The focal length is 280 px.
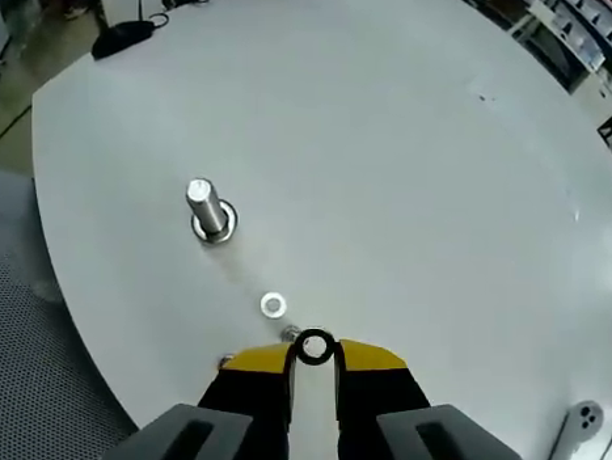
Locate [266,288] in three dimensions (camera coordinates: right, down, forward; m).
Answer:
(-0.030, 0.046, 0.210)

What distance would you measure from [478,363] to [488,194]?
0.19m

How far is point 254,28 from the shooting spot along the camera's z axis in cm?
33.5

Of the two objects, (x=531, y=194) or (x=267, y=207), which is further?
(x=531, y=194)

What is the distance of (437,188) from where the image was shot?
267mm

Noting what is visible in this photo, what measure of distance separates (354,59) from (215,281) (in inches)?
13.02

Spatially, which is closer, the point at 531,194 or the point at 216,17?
the point at 531,194

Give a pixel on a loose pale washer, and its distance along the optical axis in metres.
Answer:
[273, 303], 0.207 metres

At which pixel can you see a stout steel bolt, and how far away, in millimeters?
[207, 211], 169 millimeters

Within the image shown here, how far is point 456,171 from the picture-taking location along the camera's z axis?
0.28 m

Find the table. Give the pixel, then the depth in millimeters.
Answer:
(412,143), 284 millimeters

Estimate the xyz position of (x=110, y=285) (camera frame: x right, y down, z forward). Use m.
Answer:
(-0.166, 0.048, 0.191)

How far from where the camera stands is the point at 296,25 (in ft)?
1.14

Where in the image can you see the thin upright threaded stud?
(290, 332)

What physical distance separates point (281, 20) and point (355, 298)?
1.377 feet

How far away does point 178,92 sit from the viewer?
0.889ft

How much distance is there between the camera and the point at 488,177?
28.6 centimetres

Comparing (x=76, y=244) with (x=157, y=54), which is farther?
(x=157, y=54)

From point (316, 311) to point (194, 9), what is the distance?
1.705 feet

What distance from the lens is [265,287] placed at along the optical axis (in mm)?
211

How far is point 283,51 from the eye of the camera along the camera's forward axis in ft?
1.04
